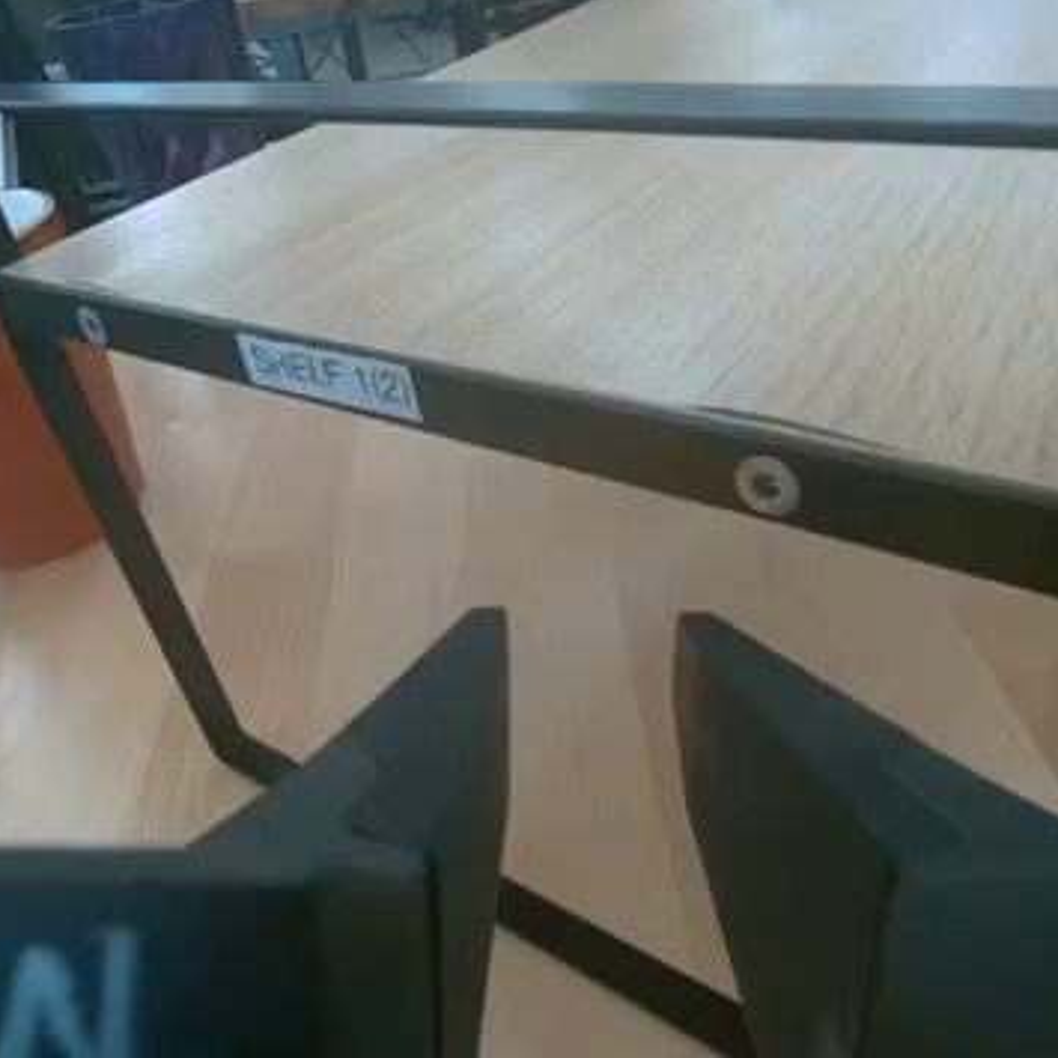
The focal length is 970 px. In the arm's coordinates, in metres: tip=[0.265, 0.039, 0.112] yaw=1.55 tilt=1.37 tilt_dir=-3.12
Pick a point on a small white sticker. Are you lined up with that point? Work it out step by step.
Small white sticker: pixel (335, 374)
Spot straight below the gripper: below the image
Error right in the image ≈ -0.033 m
Error up in the image ≈ 0.055 m
Image right, in the arm's axes = (cos(yaw), sin(yaw)) = (cos(1.55), sin(1.55)) = (0.021, 1.000)
Image up, in the arm's axes = (-sin(yaw), cos(yaw)) = (-1.000, 0.021)
Move = error right · image right + error up · image up = -0.033 · (0.021, 1.000) + 0.055 · (-1.000, 0.021) = (-0.056, -0.032) m
New position = tip + move = (0.265, 0.039) + (-0.056, -0.032) = (0.209, 0.007) m
Distance to move = √((-0.056)² + (-0.032)²) = 0.064 m
Lined up (within 0.02 m)? 0.064 ≥ 0.02, so no
